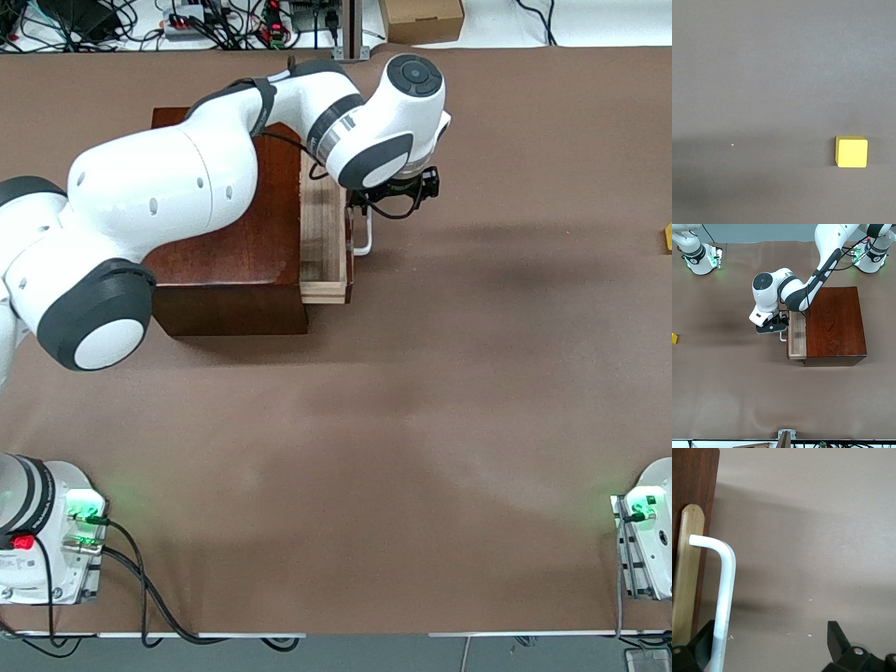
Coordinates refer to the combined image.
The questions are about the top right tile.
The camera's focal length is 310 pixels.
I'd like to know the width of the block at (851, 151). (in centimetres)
5.8
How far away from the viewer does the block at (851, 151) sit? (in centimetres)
54.9
